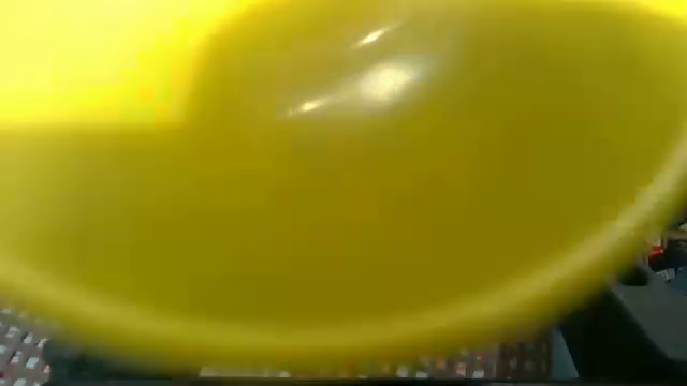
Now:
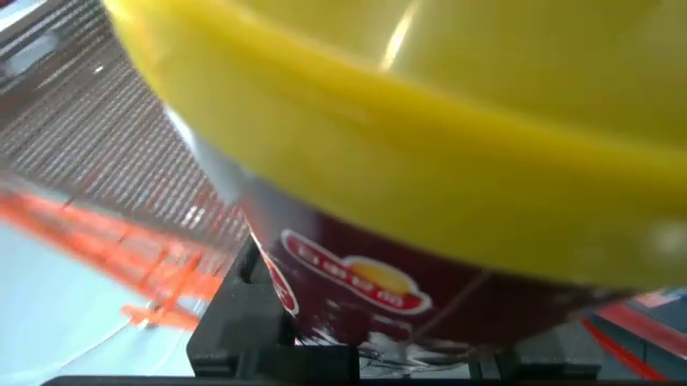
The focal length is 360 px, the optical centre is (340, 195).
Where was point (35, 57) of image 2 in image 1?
out of view
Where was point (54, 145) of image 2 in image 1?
out of view
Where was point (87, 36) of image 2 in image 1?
out of view
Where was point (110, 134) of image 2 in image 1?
out of view
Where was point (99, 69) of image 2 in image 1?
out of view
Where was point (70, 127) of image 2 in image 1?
out of view
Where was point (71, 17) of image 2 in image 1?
out of view
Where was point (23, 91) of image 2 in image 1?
out of view
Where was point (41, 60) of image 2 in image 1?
out of view
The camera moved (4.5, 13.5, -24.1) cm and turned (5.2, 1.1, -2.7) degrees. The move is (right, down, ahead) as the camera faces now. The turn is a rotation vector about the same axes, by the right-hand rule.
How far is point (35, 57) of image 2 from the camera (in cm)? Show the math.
In image 1: out of view, so can't triangulate
Depth by eye ≈ 50.3 cm
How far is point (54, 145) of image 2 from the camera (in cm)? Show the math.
In image 1: out of view, so can't triangulate
Depth by eye ≈ 46.2 cm
